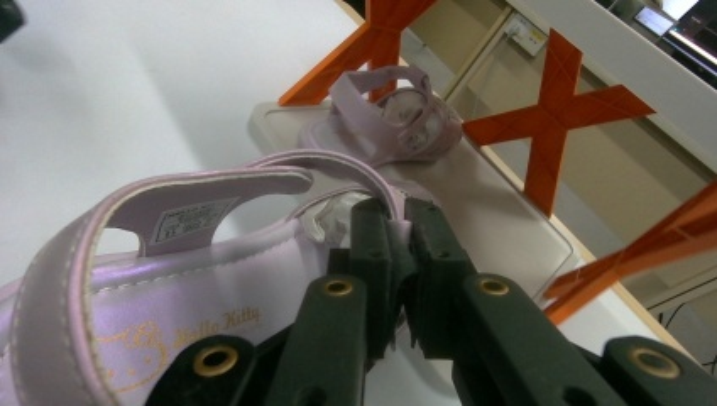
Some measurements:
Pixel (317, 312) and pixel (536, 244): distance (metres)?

Best guess: 0.334 m.

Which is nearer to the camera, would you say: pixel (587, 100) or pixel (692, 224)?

It's pixel (692, 224).

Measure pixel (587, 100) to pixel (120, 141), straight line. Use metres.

Around 0.384 m, point to point.

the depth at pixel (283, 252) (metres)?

Roughly 0.166 m from the viewpoint.

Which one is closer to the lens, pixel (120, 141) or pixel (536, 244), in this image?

Pretty sure it's pixel (120, 141).

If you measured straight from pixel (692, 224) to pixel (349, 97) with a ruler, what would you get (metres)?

Approximately 0.203 m.

